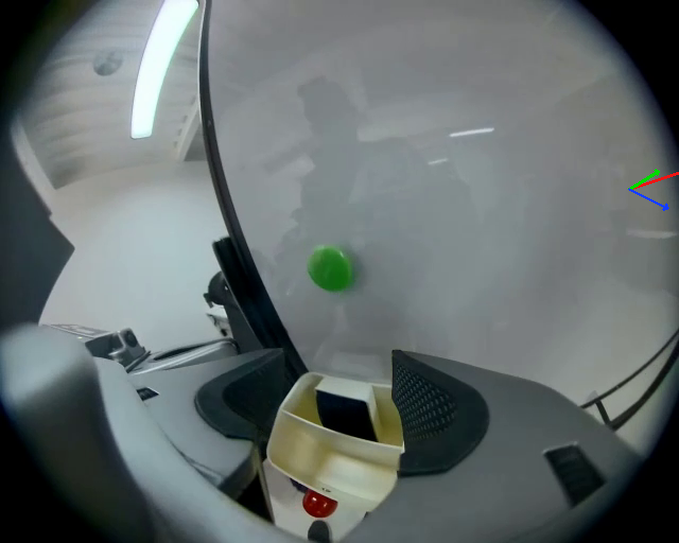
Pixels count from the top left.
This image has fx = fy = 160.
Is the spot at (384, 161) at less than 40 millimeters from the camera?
No.
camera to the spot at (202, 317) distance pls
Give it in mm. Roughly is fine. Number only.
1723
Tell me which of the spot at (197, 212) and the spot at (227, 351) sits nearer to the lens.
spot at (227, 351)
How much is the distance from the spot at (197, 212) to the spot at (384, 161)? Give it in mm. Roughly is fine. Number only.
2732
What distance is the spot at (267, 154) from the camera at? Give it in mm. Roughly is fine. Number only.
116
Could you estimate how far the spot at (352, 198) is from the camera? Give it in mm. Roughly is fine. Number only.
106
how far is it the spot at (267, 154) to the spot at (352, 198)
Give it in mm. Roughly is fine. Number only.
90
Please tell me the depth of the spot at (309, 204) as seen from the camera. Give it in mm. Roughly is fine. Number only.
119
